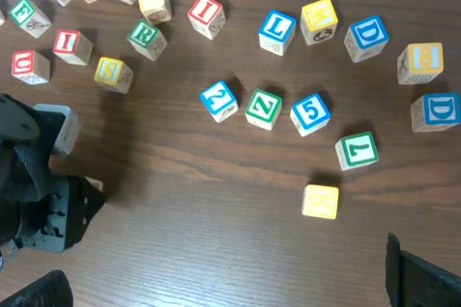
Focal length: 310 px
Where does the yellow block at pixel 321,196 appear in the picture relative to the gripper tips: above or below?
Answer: Above.
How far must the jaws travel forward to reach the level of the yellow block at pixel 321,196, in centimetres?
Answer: 20 centimetres.
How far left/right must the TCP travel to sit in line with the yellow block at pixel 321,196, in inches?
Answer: 4 inches to the right.
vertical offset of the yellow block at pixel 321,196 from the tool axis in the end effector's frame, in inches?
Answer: 3 inches down.
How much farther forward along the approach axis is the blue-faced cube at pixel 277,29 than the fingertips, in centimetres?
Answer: 30 centimetres.
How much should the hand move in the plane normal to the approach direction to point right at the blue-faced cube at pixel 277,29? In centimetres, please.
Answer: 6 centimetres to the right and 7 centimetres up.
